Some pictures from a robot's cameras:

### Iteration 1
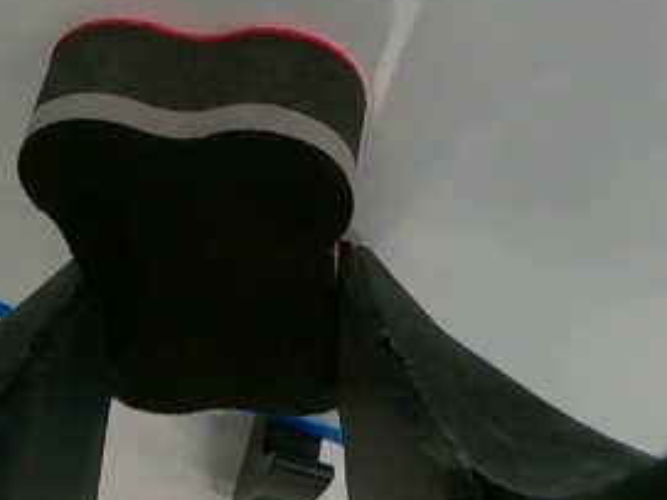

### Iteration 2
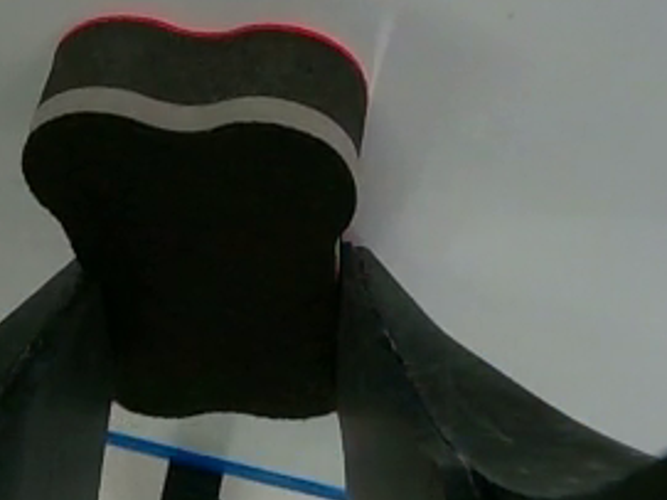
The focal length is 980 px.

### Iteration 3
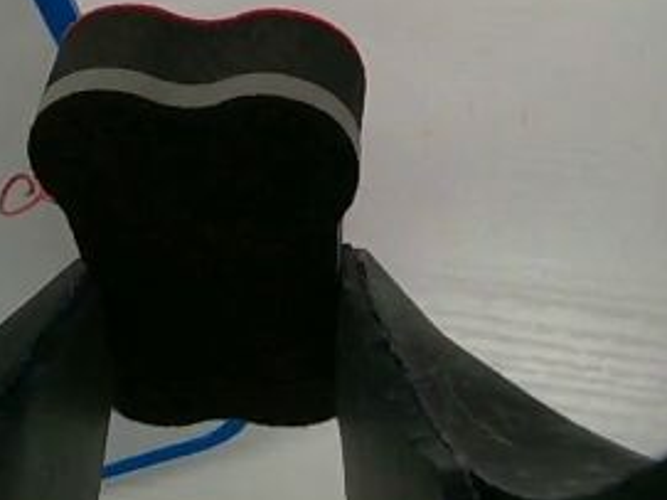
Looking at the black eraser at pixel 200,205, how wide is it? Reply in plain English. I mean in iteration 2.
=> roughly 3.8cm
